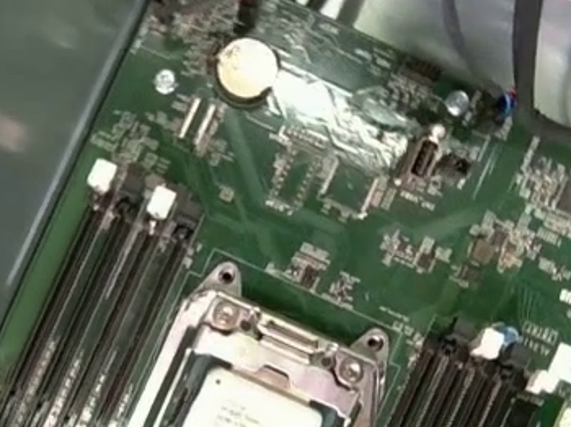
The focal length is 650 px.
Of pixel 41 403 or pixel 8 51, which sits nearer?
pixel 8 51

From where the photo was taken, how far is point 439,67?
234 mm

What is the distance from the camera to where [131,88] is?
0.22 m

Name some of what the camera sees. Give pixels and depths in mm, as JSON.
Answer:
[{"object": "cpu cover", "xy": [297, 338], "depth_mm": 214}, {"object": "green motherboard", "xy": [338, 204], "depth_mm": 228}, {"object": "coin battery", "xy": [248, 70], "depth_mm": 223}]

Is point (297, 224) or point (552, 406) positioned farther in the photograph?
point (297, 224)

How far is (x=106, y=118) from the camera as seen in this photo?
221mm

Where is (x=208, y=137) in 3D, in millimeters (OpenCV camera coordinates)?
(-27, -26, 224)

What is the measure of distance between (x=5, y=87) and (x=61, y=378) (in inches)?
4.15

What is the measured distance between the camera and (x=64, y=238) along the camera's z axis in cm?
21.4

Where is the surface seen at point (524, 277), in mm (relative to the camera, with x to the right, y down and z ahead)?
(82, 23, 234)

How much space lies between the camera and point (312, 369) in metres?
0.21

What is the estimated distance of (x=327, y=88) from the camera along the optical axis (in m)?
0.23

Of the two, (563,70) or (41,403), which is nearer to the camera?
(41,403)

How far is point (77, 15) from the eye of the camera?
170 mm

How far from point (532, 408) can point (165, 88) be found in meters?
0.16

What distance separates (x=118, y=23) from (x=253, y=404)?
0.13 metres

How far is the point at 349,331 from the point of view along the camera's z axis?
223 millimetres

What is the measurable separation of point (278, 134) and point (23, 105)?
9.3cm
